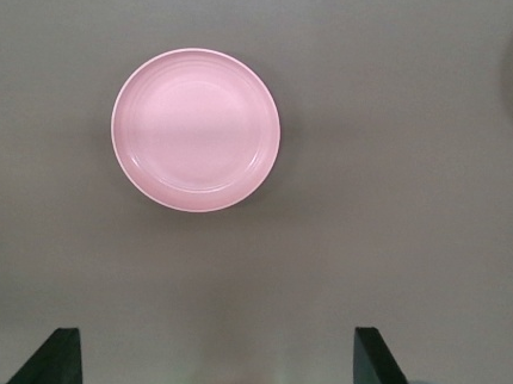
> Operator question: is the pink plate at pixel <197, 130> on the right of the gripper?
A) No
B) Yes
A
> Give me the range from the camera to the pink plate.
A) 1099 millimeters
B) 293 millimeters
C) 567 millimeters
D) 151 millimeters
C
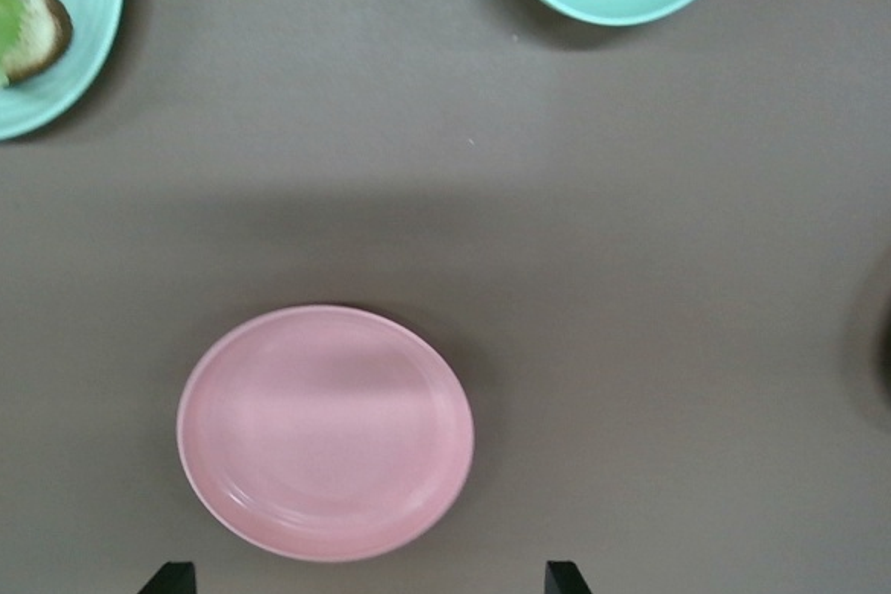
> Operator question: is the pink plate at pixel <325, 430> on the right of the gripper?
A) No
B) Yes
A
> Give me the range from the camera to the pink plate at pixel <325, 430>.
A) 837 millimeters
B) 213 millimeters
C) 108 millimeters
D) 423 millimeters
D
